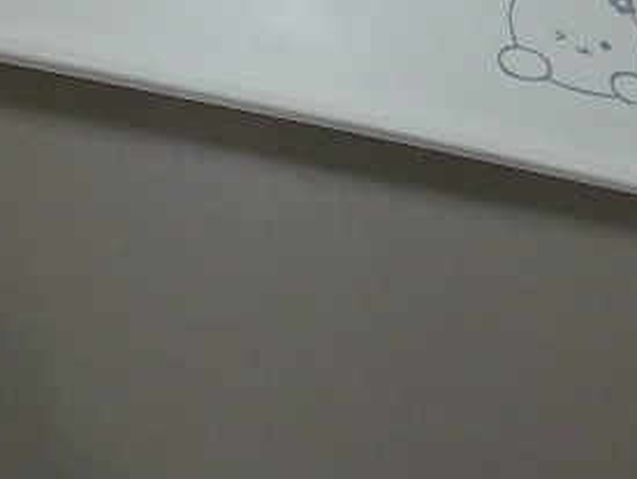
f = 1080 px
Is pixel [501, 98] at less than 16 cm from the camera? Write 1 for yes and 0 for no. 0
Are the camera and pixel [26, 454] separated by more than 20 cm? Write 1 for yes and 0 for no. 1
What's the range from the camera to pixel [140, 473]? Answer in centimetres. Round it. 27 cm
